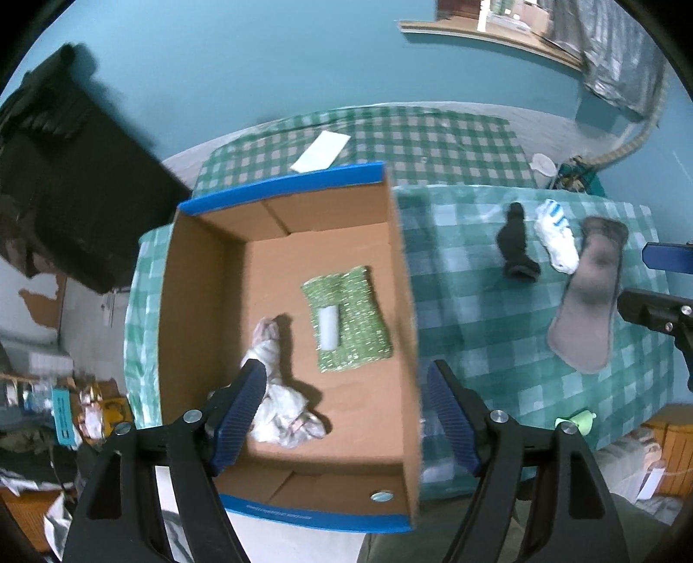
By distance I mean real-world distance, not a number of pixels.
distance from pixel (414,355) to pixel (385,207) is roughly 6.7 inches
Pixel (429,461) sits 9.4 inches from the camera.
The segment joining pixel (544,352) and pixel (259,140) has a length of 39.3 inches.
